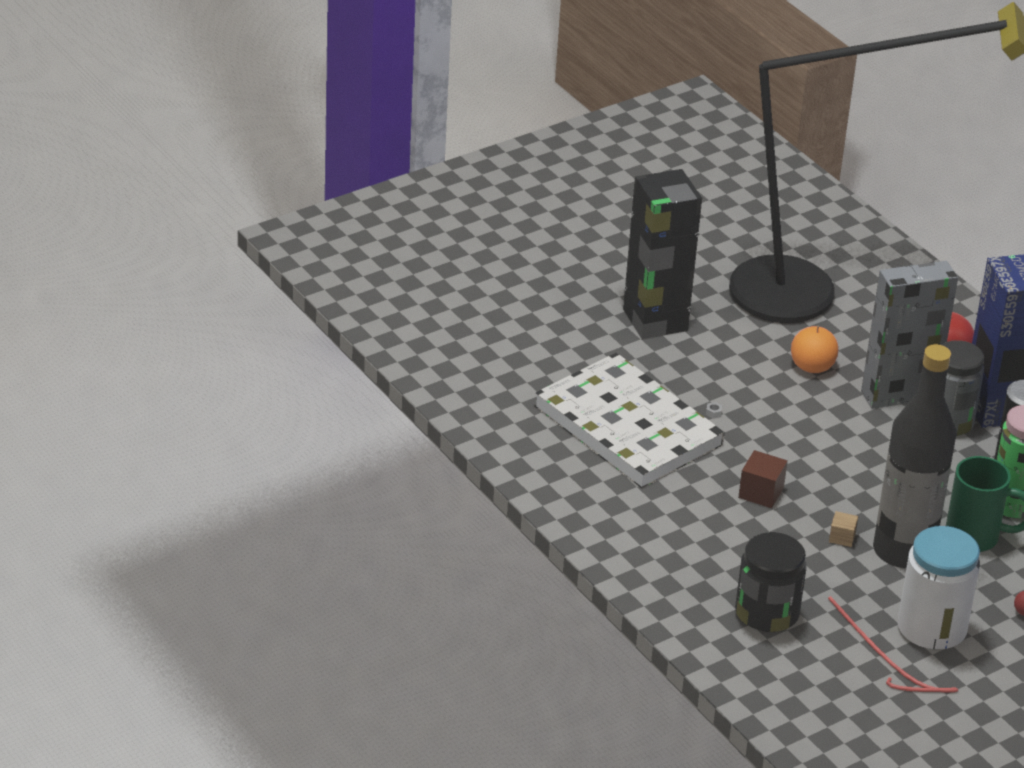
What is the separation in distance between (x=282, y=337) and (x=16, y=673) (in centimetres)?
93.3

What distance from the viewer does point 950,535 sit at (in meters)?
3.539

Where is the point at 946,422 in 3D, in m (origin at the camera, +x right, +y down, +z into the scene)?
(0.509, 0.045, 3.572)

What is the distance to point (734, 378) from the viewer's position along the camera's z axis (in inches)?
156.04

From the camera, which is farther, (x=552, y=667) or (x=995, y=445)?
(x=552, y=667)

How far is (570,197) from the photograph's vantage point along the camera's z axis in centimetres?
426.8

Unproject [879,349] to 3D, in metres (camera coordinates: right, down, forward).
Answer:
(0.466, -0.044, 3.871)

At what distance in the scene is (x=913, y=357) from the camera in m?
3.892

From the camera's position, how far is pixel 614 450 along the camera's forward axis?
3.800 metres

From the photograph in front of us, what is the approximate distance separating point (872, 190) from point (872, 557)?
216.4 cm

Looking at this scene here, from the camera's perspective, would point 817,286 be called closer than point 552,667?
Yes

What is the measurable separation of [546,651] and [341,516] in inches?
17.62

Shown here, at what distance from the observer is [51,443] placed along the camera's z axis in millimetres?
5065

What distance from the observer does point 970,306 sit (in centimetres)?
411.3

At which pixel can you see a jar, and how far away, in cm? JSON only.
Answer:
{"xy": [939, 588], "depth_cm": 351.0}

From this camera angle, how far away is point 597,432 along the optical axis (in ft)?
12.552

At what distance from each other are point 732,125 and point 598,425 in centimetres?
76.4

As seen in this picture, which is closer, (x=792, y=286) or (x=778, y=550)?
(x=778, y=550)
